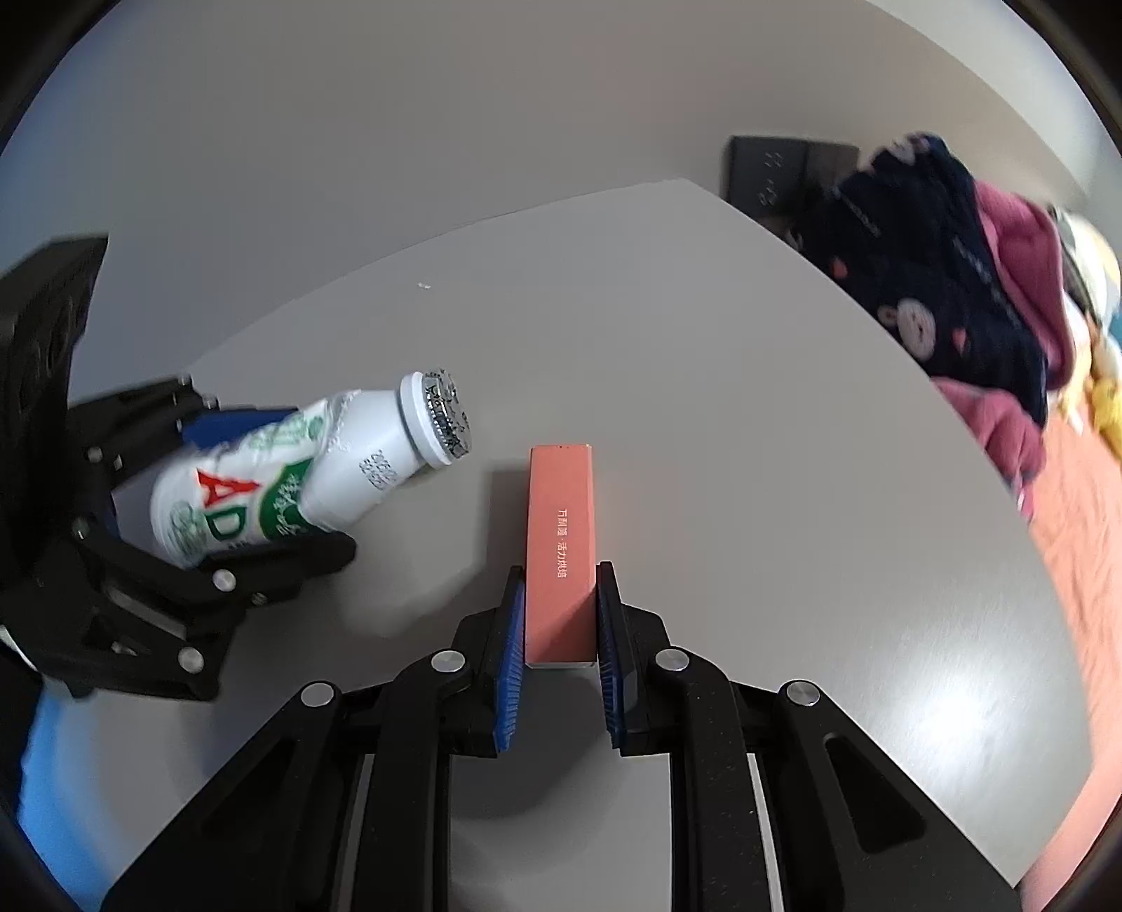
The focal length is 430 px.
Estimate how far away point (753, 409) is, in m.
0.16
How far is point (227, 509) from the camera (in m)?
0.12
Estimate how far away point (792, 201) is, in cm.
30.3
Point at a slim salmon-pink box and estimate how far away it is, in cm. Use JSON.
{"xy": [562, 520], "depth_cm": 11.9}
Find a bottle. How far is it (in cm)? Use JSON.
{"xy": [313, 470], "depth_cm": 12.1}
